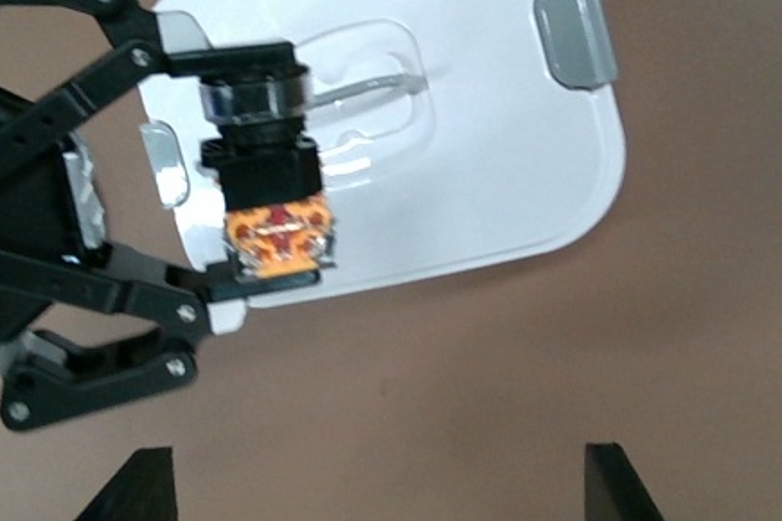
> Is the lid at (x=461, y=132)'s center x pixel coordinate greater than the switch at (x=277, y=225)'s?
A. yes
B. no
A. yes
> Shifting the lid at (x=461, y=132) which way, right or left in the camera view, would widen the horizontal gap between it and the switch at (x=277, y=225)?
A. right
B. left
A. right
> Suppose someone insists the lid at (x=461, y=132) is not farther from the camera than the switch at (x=277, y=225). Are they wrong or right?
A. right
B. wrong
B. wrong
> With y measured upward from the image's bottom edge, is the y of the switch at (x=277, y=225) less than the y of the lid at (x=461, y=132)?
A. no
B. yes
B. yes
> Using a depth slice that isolates whichever of the lid at (x=461, y=132) and the switch at (x=277, y=225) is nearer, would the slice contain the switch at (x=277, y=225)?
A. no
B. yes
B. yes
